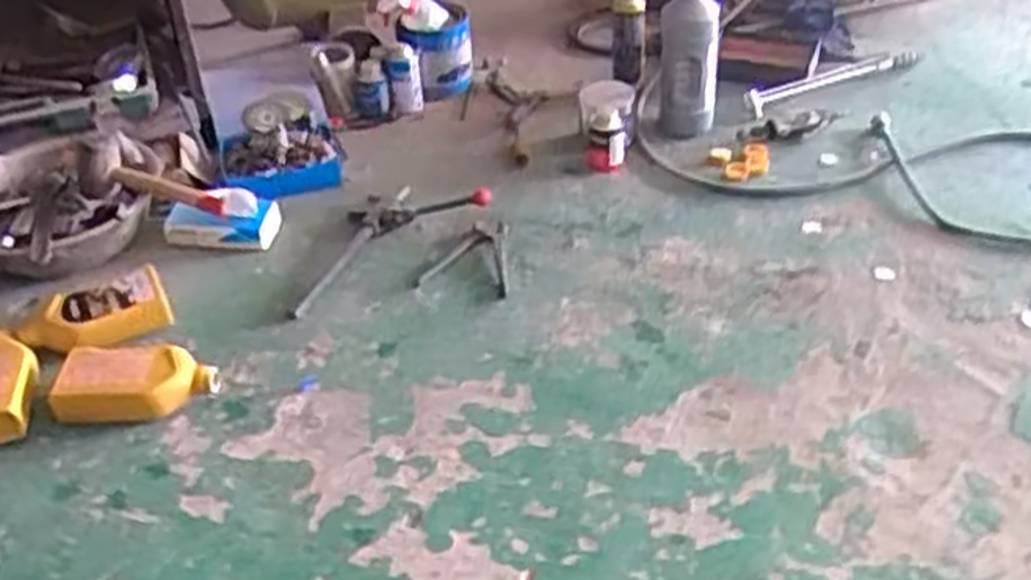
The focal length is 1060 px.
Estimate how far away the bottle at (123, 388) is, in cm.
150.4
